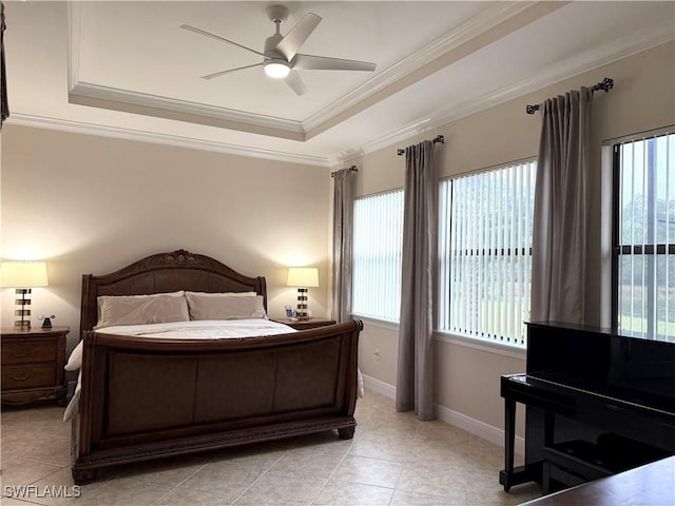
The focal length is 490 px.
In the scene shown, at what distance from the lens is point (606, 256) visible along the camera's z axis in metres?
3.06

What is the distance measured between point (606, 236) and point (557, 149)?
0.66 m

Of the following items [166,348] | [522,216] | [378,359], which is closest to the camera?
[166,348]

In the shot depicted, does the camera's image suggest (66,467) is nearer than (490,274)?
Yes

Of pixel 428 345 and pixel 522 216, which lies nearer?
pixel 522 216

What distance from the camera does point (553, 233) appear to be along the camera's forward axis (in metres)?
3.22

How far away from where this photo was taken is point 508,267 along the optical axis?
12.3 feet

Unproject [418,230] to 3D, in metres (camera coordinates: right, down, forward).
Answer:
(0.75, -0.21, 4.51)

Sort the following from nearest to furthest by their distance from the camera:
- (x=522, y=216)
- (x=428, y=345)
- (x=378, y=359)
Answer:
(x=522, y=216) < (x=428, y=345) < (x=378, y=359)

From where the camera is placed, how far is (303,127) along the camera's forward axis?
544 centimetres

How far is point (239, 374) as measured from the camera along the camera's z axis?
3.35 m

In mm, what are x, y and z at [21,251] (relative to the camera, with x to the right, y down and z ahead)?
(-3087, -15, 4750)

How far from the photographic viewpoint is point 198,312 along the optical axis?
5.06 metres

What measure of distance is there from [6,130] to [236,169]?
2291 millimetres

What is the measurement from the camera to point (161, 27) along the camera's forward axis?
130 inches

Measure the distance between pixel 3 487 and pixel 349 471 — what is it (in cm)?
208

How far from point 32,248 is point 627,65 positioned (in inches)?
206

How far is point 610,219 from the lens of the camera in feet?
10.1

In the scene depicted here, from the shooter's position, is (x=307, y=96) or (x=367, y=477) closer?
(x=367, y=477)

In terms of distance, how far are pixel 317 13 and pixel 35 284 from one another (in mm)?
3472

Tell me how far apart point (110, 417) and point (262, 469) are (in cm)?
101

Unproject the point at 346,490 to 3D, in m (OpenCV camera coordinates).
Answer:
(0.05, 1.44, 2.94)

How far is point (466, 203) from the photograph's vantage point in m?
4.20
